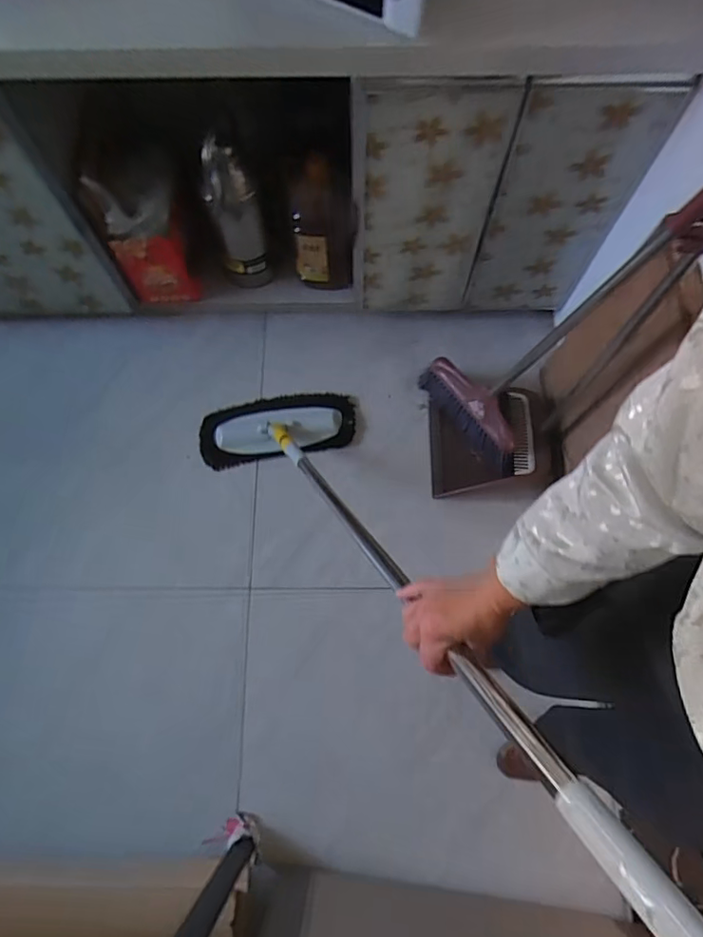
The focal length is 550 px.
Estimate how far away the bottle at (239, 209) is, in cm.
131.7
